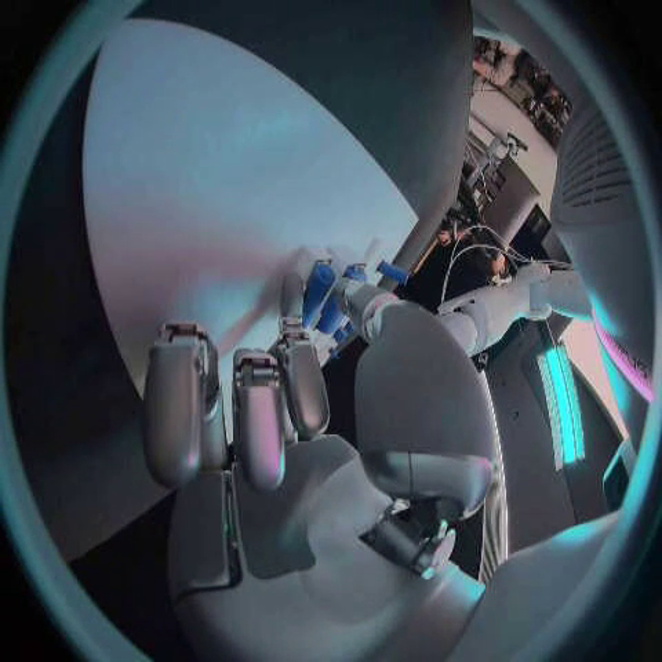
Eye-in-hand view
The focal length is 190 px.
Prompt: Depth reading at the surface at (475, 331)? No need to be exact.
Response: ~31 cm

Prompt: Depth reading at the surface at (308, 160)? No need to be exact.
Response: ~8 cm

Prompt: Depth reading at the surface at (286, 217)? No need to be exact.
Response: ~9 cm

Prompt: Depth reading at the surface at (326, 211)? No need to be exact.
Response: ~11 cm

